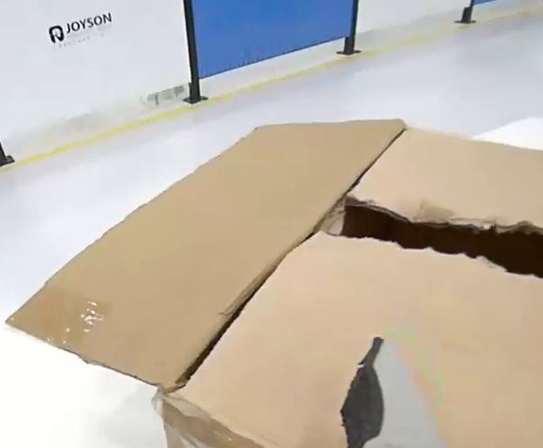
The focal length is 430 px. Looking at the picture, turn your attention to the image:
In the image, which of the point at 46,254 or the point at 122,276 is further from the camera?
the point at 46,254

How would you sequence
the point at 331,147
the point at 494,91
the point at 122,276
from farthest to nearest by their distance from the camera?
the point at 494,91 → the point at 331,147 → the point at 122,276

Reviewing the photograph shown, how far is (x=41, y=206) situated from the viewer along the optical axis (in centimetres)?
197.0

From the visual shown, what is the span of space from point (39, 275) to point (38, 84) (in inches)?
57.50

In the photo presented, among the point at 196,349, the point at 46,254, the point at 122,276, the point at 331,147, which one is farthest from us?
the point at 46,254

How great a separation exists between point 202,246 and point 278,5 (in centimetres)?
343.8

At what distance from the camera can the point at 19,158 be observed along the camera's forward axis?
245.5cm

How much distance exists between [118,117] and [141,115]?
0.16m

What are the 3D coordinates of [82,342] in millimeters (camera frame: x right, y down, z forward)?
(-86, 53, 182)

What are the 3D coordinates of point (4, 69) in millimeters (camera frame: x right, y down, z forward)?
(-1469, -909, 2309)

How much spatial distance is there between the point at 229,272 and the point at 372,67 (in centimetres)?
360.3

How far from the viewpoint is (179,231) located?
10.48 inches

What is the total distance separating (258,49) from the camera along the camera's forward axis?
336.7 cm

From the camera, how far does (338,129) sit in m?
0.40

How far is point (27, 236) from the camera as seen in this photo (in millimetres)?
1747

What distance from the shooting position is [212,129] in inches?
106.50

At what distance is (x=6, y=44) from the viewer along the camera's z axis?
228.2 cm

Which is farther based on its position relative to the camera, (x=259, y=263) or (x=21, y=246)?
(x=21, y=246)

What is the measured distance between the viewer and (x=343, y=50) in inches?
155.76

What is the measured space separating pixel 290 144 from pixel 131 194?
1.80m

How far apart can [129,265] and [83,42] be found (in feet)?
9.05

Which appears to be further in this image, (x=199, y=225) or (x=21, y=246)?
(x=21, y=246)

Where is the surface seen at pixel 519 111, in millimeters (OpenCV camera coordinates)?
(1319, -590, 2856)
